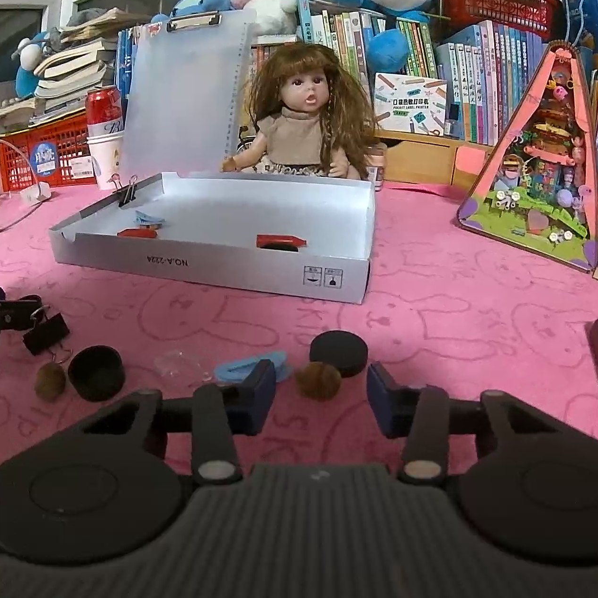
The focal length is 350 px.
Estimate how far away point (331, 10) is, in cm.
48.4
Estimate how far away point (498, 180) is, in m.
0.362
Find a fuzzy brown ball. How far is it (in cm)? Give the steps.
Position in the image: (318, 380)
Endpoints: (293, 373), (340, 388)
Apparent size = √((340 - 293)² + (388 - 373)²) = 49 px
Actual size ≈ 2.4 cm
Distance from the camera = focal length × actual size / apparent size = 350 × 2.4 / 49 = 17.1 cm
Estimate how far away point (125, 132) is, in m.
0.501
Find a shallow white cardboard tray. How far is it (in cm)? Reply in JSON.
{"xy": [212, 267], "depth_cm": 25.1}
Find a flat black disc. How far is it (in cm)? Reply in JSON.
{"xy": [339, 353], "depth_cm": 19.7}
